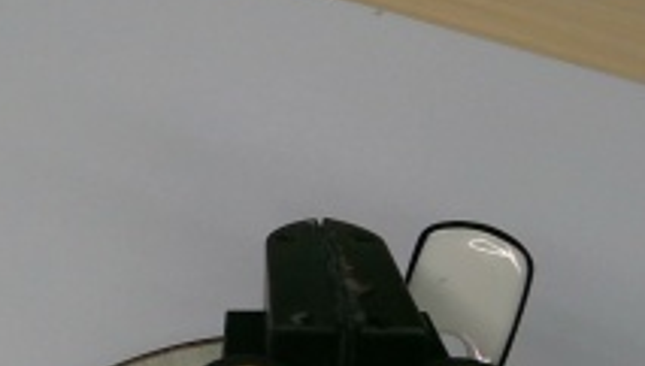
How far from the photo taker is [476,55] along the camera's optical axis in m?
0.255

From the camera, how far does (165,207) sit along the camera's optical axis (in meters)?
0.212

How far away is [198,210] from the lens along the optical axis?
0.693 ft

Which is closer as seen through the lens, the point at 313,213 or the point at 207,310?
the point at 207,310

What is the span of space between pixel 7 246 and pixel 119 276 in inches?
1.56

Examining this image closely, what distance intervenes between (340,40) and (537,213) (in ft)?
0.323

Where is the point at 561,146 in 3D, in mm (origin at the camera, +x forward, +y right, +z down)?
(231, 79, -12)

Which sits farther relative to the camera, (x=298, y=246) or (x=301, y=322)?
(x=298, y=246)

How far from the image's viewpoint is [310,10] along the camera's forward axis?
26.8cm

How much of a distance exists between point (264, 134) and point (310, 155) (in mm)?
18

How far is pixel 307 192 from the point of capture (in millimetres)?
217

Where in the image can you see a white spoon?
(470, 279)

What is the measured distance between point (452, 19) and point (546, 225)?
0.395ft

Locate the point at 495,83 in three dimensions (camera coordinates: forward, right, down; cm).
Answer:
(24.7, 6.1, -3.6)

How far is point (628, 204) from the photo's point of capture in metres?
0.218

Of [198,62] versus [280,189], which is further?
[198,62]

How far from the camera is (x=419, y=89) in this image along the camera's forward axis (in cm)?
24.4

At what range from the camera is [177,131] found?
0.755 ft
